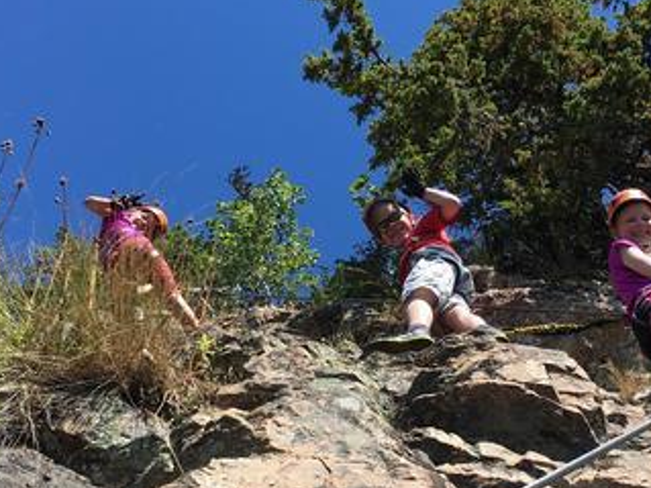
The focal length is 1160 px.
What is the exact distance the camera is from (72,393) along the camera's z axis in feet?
19.1

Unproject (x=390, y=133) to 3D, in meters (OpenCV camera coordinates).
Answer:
(0.65, -1.09, 11.58)

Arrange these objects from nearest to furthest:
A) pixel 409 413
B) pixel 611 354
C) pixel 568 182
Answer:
pixel 409 413, pixel 611 354, pixel 568 182

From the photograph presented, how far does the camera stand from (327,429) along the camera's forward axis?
18.5 ft

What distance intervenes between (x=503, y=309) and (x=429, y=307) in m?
2.12

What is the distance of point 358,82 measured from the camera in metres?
12.2

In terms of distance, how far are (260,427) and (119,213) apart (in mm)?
2749

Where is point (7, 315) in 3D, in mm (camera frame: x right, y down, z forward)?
(-1682, 381, 6214)

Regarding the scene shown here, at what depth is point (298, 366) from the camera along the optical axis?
646cm

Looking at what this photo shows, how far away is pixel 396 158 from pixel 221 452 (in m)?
6.39

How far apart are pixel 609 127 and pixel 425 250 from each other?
3394mm

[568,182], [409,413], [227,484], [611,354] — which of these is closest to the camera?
[227,484]

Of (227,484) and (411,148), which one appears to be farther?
(411,148)

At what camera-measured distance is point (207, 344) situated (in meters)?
6.49

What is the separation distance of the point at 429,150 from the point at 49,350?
19.6ft

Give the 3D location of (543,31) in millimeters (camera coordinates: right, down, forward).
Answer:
(2185, -2117, 11665)

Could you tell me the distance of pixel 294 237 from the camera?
1369 centimetres

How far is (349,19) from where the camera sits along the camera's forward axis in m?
12.3

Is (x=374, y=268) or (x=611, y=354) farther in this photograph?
(x=374, y=268)

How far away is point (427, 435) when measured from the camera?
5.80m

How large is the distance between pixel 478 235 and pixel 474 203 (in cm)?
33

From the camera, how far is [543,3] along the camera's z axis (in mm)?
12124

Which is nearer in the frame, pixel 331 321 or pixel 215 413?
pixel 215 413
